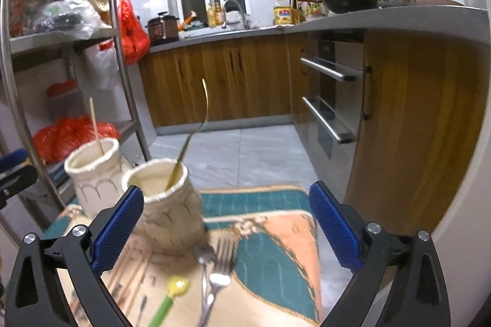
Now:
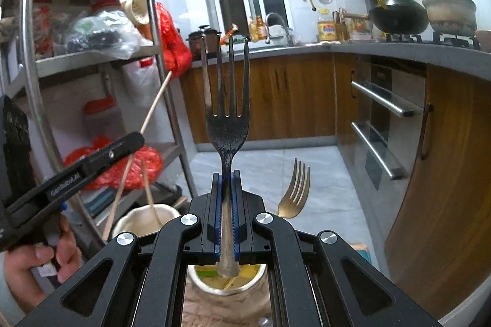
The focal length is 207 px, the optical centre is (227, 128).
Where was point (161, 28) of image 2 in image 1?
[122, 15]
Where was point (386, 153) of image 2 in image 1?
[334, 121]
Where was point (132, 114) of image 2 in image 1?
[92, 96]
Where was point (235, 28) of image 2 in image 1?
[194, 14]
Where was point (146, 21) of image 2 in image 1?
[107, 8]
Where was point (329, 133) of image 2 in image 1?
[284, 112]
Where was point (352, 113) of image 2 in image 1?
[304, 90]
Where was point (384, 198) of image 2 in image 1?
[336, 164]
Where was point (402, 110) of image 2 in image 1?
[343, 75]
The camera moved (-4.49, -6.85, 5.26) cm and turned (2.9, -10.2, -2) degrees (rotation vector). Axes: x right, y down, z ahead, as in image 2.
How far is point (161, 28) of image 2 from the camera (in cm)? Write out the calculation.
Same point in image 1: (122, 15)
Lens distortion: too large to triangulate
Depth ≈ 124.0 cm
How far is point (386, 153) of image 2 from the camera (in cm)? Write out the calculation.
Same point in image 1: (334, 121)
Lens distortion: too large to triangulate
Depth ≈ 58.6 cm
